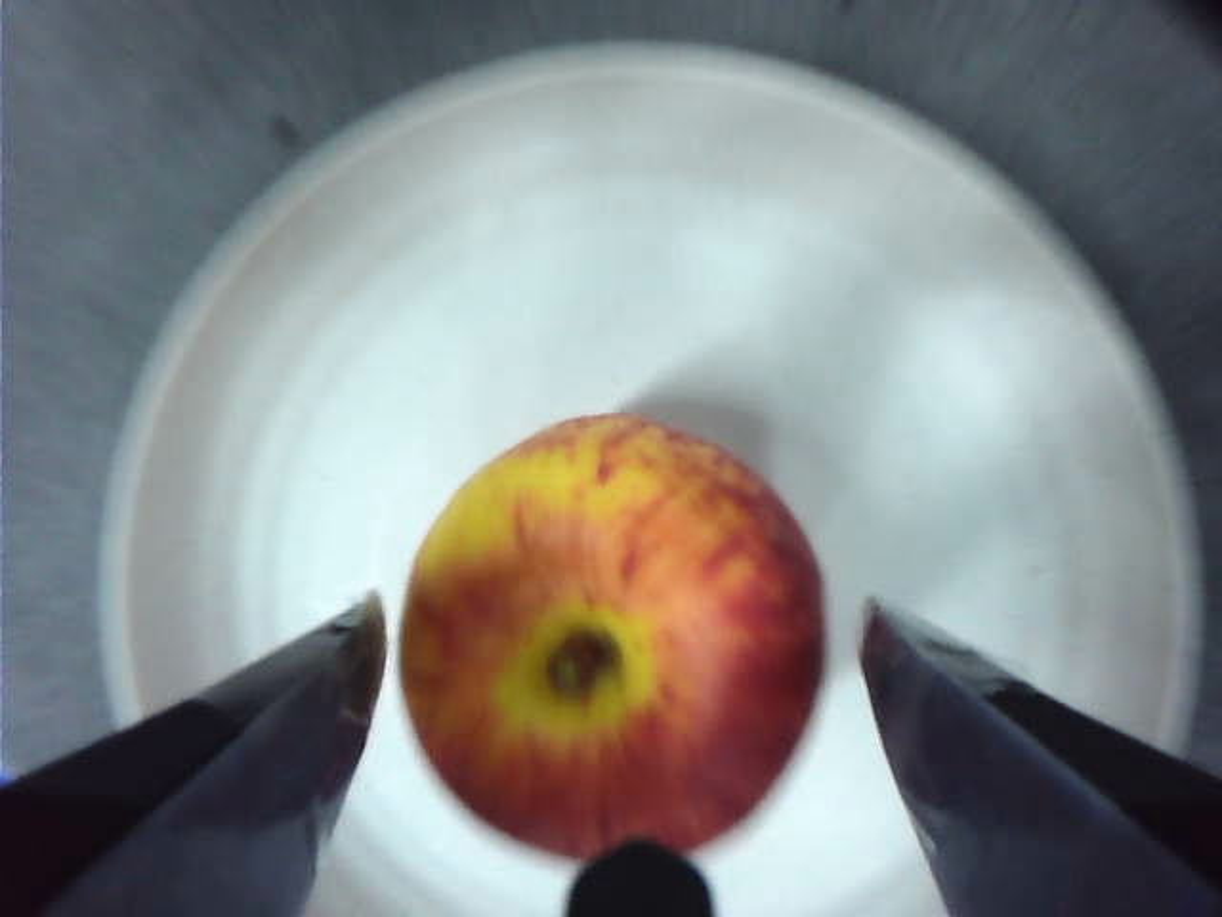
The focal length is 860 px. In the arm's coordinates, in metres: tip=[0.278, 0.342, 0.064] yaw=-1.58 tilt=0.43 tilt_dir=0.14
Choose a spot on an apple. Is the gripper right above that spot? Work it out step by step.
Apple: at (611, 639)
Going straight down, the gripper lands at: (625, 622)
Offset right in the image ≈ -0.001 m
Offset up in the image ≈ 0.000 m
Image right, in the arm's axes = (cos(yaw), sin(yaw)) = (cos(-1.58), sin(-1.58)) = (-0.009, -1.000)
Image up, in the arm's axes = (-sin(yaw), cos(yaw)) = (1.000, -0.009)
Move = offset right · image right + offset up · image up = -0.001 · (-0.009, -1.000) + 0.000 · (1.000, -0.009) = (0.000, 0.001) m
New position = tip + move = (0.278, 0.342) + (0.000, 0.001) = (0.278, 0.343) m
Length of the move = √(0.000² + 0.001²) = 0.001 m
Lined up (within 0.02 m)? 0.001 < 0.02, so yes
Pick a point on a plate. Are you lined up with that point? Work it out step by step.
Plate: at (766, 285)
Going straight down, the gripper lands at: (625, 622)
Offset right in the image ≈ 0.025 m
Offset up in the image ≈ 0.063 m
Image right, in the arm's axes = (cos(yaw), sin(yaw)) = (cos(-1.58), sin(-1.58)) = (-0.009, -1.000)
Image up, in the arm's axes = (-sin(yaw), cos(yaw)) = (1.000, -0.009)
Move = offset right · image right + offset up · image up = 0.025 · (-0.009, -1.000) + 0.063 · (1.000, -0.009) = (0.063, -0.026) m
New position = tip + move = (0.278, 0.342) + (0.063, -0.026) = (0.341, 0.316) m
Length of the move = √(0.063² + (-0.026)²) = 0.068 m
Lined up (within 0.02 m)? 0.068 ≥ 0.02, so no
